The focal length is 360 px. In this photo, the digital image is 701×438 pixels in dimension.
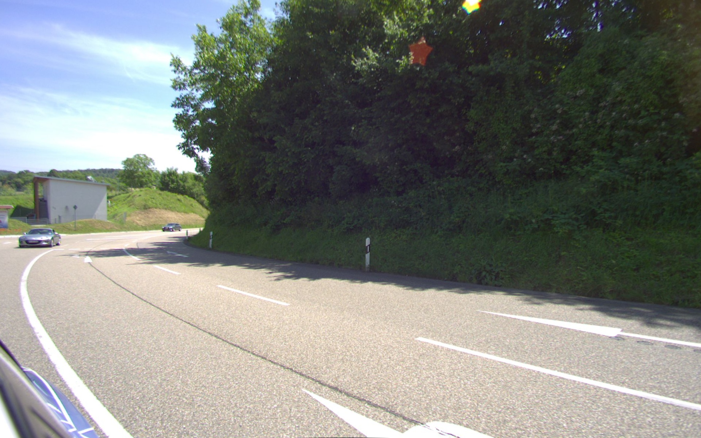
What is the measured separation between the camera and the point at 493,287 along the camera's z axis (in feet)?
29.5

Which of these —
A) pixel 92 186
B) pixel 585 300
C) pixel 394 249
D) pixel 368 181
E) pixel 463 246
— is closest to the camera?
pixel 585 300

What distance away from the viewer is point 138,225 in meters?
62.0

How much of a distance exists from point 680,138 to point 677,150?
312mm

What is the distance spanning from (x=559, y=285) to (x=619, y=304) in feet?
3.82

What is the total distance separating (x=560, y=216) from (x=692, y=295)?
10.5 ft

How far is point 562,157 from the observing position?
432 inches

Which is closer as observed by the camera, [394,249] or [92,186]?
[394,249]

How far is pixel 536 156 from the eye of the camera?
11970 mm

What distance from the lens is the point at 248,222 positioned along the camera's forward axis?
74.2ft

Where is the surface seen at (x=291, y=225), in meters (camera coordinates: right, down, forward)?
(-2.65, 0.37, 17.87)

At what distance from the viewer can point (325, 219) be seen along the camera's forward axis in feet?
55.7

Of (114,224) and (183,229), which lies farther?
(183,229)

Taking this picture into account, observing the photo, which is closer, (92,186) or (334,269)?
(334,269)

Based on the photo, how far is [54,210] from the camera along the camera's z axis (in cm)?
5143

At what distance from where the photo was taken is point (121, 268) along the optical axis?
1570 cm

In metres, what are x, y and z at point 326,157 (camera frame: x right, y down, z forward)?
(-0.96, -3.03, 18.87)

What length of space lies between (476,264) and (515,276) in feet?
3.64

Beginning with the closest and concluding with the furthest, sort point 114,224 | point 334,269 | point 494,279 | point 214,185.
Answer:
1. point 494,279
2. point 334,269
3. point 214,185
4. point 114,224

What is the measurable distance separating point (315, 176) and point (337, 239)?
5290 mm

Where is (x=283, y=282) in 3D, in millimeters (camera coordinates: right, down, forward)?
(-1889, 1946, 11244)

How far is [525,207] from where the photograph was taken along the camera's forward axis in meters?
11.0

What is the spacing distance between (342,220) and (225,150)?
32.2 feet
